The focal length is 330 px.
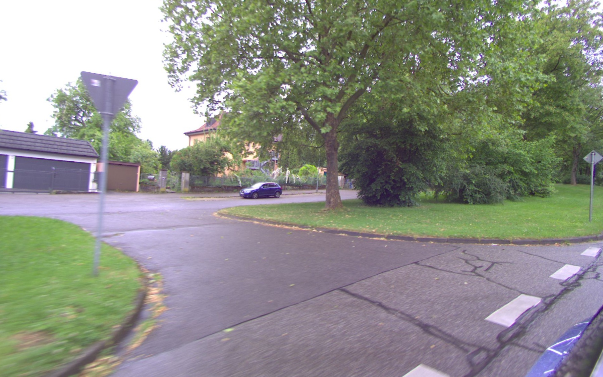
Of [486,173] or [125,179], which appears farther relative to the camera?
[125,179]

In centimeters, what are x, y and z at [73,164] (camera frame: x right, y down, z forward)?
(-1951, -201, 2788)

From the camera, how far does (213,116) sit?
16336 mm

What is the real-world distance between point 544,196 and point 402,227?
81.3 ft

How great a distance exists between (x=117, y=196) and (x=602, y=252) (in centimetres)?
2683

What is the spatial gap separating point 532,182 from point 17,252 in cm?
3016

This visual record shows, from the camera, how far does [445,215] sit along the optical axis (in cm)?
1353

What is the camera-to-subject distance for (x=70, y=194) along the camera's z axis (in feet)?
78.5

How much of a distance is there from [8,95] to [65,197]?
38.9ft

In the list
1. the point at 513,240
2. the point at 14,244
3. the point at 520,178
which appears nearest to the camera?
the point at 14,244

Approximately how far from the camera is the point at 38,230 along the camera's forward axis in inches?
358

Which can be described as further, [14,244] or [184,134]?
[184,134]

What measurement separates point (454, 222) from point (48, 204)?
66.2 feet

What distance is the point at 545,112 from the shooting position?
30.7 meters

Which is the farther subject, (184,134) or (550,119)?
(184,134)

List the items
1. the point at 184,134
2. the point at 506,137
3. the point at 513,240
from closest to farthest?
the point at 513,240 < the point at 506,137 < the point at 184,134

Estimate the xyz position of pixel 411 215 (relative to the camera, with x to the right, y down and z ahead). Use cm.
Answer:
(444, 103, 1361)

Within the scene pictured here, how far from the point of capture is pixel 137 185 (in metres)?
29.6

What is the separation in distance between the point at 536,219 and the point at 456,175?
375 inches

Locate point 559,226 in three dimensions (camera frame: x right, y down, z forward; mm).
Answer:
(8206, 1152, 10891)

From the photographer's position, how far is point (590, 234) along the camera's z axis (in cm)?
959

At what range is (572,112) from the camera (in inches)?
1324

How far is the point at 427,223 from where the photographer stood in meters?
10.8
